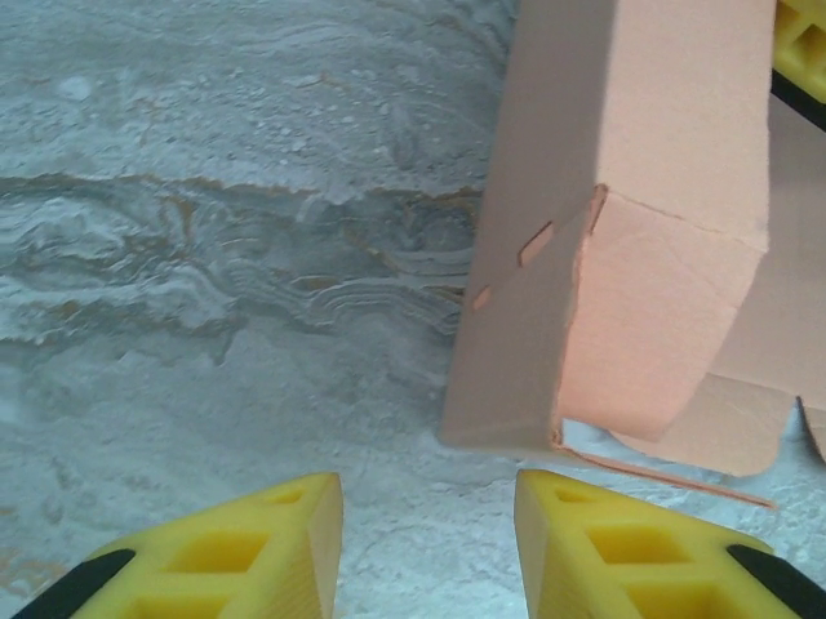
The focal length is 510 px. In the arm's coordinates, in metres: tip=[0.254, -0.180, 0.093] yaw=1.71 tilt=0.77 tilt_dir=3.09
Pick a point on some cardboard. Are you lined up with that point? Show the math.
Cardboard: at (624, 235)
Spot straight below the gripper: (382, 485)
Offset right in the image: about 0.033 m
Offset up in the image: about 0.046 m
Image right, in the arm's axes = (cos(yaw), sin(yaw)) = (cos(1.71), sin(1.71)) = (-0.139, 0.990)
Image up, in the arm's axes = (-sin(yaw), cos(yaw)) = (-0.990, -0.139)
Move = offset right * image right + offset up * image up = 0.033 * (-0.139, 0.990) + 0.046 * (-0.990, -0.139) = (-0.050, 0.026) m
Goal = tip + move = (0.254, -0.180) + (-0.050, 0.026) = (0.204, -0.154) m
Distance to move = sqrt((-0.050)^2 + 0.026^2) = 0.056 m
Lined up (within 0.02 m)? 0.056 >= 0.02, so no
